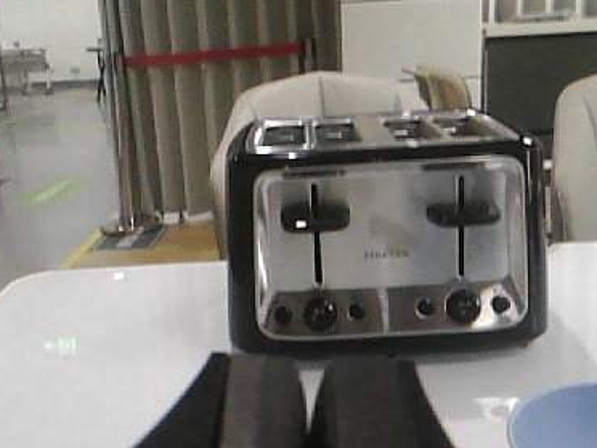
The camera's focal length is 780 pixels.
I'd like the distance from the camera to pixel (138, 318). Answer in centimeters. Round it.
78 centimeters

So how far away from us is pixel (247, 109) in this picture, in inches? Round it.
60 inches

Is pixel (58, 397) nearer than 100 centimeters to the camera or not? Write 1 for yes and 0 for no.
1

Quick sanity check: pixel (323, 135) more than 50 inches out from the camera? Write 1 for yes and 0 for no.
0

